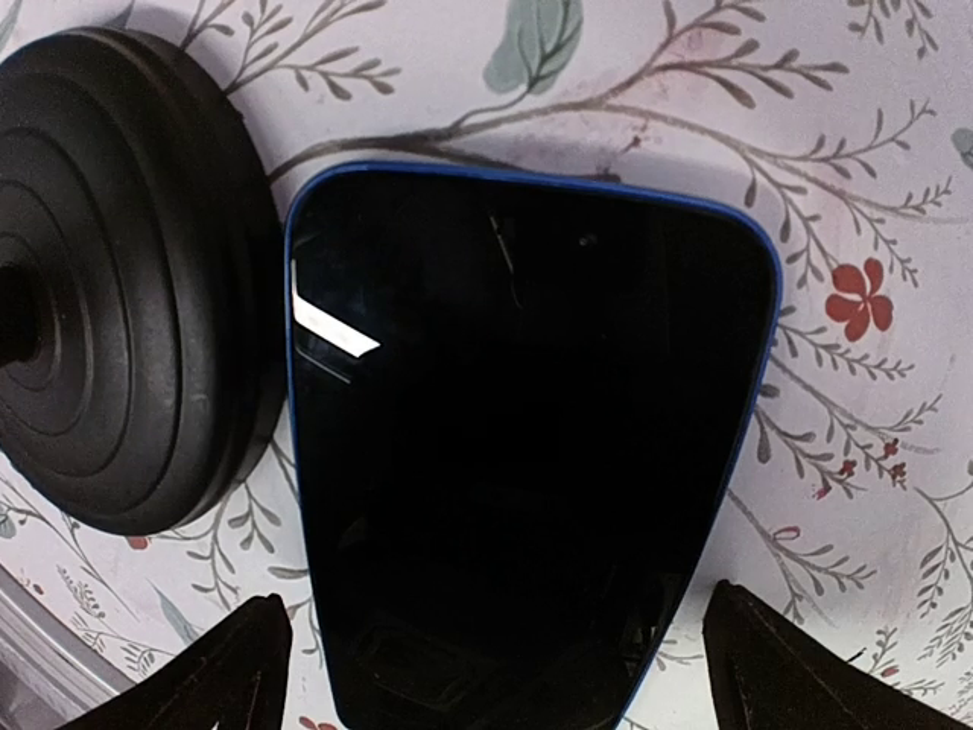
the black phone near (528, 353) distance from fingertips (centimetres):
6
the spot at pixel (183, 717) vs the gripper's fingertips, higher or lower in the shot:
lower
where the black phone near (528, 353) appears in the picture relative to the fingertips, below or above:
above
